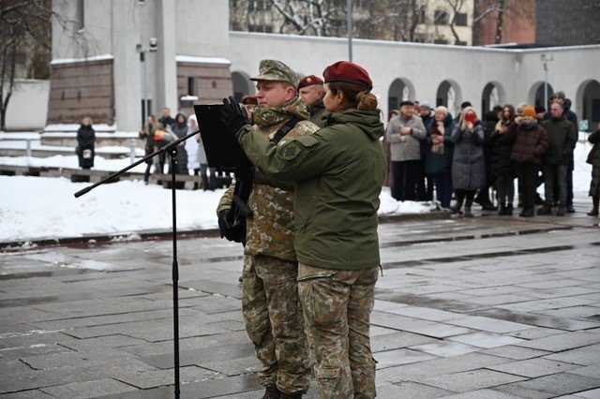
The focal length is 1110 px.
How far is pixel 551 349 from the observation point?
8.08 metres

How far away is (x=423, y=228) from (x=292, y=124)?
12.1m

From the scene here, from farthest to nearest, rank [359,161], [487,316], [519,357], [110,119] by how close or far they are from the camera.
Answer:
[110,119]
[487,316]
[519,357]
[359,161]

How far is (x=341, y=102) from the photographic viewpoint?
576 cm

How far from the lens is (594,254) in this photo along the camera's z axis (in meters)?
14.1

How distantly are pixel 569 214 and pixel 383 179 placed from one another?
15.0 metres

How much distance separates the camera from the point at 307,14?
68.2 m

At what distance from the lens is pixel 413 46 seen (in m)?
61.0

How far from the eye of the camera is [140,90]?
50.9 m

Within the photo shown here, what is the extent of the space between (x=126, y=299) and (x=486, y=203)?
11858 millimetres

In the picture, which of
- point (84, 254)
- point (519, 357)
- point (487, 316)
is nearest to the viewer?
point (519, 357)

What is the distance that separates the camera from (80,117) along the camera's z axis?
51.9 metres

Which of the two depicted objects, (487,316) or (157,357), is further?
(487,316)

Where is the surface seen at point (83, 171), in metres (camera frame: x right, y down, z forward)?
(-5.81, -0.74, 29.72)

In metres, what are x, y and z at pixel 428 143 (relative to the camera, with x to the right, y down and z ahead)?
(2.41, -1.04, 20.69)

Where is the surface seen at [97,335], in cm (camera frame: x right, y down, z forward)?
(-163, 110, 890)

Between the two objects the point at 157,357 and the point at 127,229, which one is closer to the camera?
the point at 157,357

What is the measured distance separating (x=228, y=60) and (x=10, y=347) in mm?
45960

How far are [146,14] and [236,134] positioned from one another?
152 feet

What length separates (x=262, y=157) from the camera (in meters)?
5.79

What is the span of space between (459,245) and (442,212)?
4766mm

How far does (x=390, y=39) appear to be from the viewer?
259 feet
